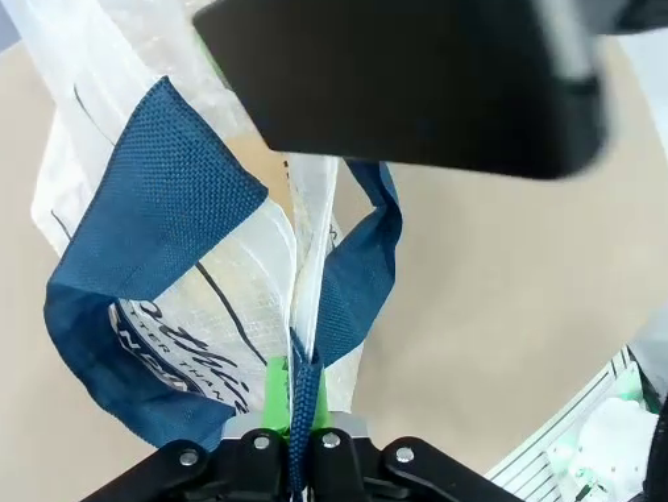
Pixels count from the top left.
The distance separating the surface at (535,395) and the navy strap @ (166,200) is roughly 18.2 in.
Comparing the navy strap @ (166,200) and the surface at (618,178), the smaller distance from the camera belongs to the navy strap @ (166,200).
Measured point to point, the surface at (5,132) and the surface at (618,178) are 26.2 in apart.
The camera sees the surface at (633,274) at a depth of 20.8 in.
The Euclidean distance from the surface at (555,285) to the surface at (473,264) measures 4.5 in.
